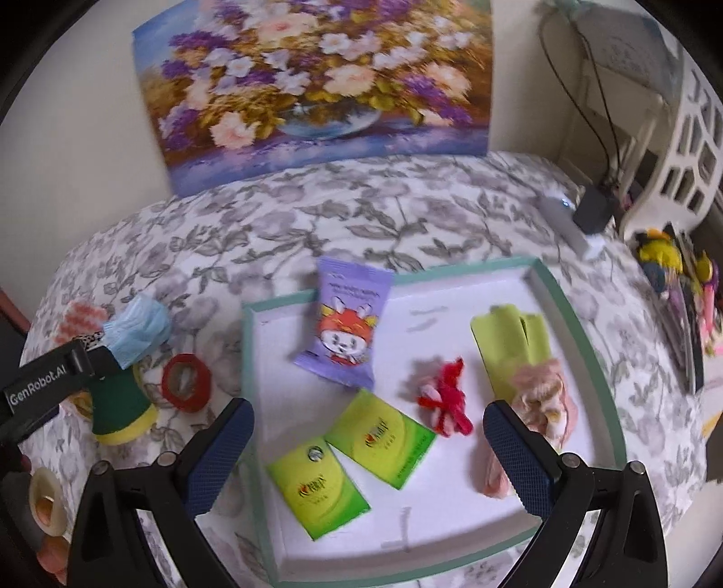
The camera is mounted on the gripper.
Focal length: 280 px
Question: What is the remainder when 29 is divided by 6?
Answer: The remainder is 5, because 6 times 4 is 24 and 29 minus 24 is 5.

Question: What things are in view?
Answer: There is a tray holding a purple packet, two green packets, a red and pink bow, a lime cloth and a pink patterned fabric item, with a red ring, a light blue cloth and a flower painting around it.

Question: Measure the folded lime cloth near column 511, row 344 to the white tray near column 467, row 324, straight line. No need to be exact.
Answer: 4 cm

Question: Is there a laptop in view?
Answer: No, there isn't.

Question: camera to the pink scrunchie near column 542, row 394 distance pls
No need to be exact.
Answer: 16 cm

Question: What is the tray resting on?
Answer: A floral tablecloth

Question: Guess how far the white tray near column 467, row 324 is from the lens. No need to be exact.
Answer: 24 cm

Question: How far does the camera sit from the surface at column 284, row 142? No need to be exact.
Answer: 38 cm

